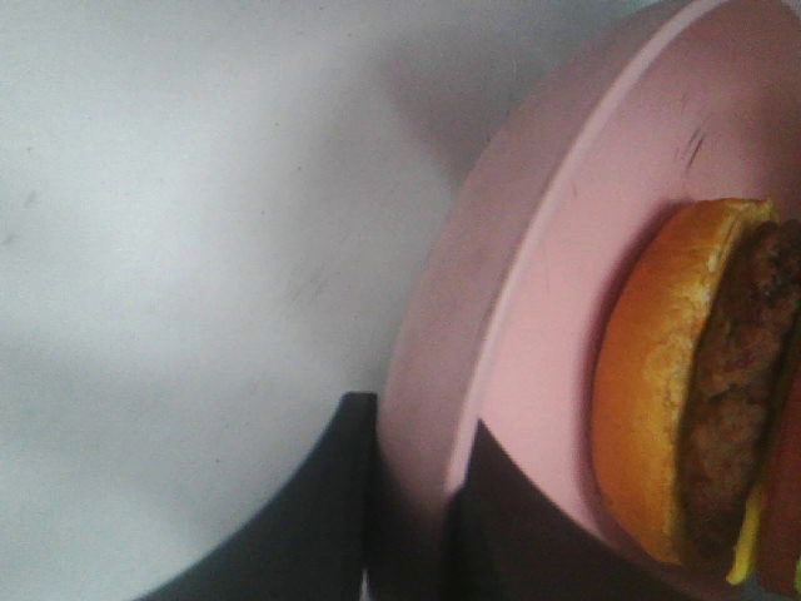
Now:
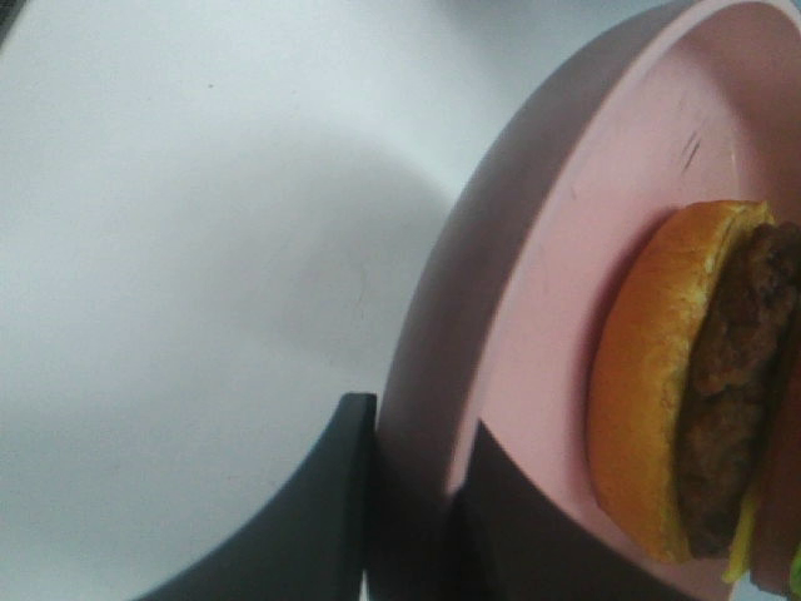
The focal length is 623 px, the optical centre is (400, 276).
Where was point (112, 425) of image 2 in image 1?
out of view
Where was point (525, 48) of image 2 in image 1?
[29, 69]
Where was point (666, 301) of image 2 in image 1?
moved
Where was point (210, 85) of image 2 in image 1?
out of view
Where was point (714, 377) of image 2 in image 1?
moved
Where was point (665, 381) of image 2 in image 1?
moved
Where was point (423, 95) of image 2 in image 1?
out of view
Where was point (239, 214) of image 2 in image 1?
out of view
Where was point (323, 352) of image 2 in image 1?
out of view
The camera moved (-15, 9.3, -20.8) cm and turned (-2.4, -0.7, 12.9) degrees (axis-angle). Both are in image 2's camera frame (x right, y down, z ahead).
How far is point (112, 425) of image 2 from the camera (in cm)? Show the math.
Match in image 1: out of view, so can't triangulate
Depth ≈ 22.8 cm
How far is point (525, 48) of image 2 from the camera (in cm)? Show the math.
Match in image 1: (29, 69)
Lens distortion: small
With the camera's turn undone = (29, 69) rotated by (2.4, 0.7, -12.9) degrees = (-5, 130)
Parallax in x = -5 - 525 = -530 px
Pixels from centre = -5 - 400 = -405 px
Depth = (focal length × move right - pixels from centre × move ahead) / parallax = (623 × (-15) - (-405) × (-20.8)) / (-530) = (-9345 - 8424) / (-530) = -17769 / (-530) = 33.5 cm
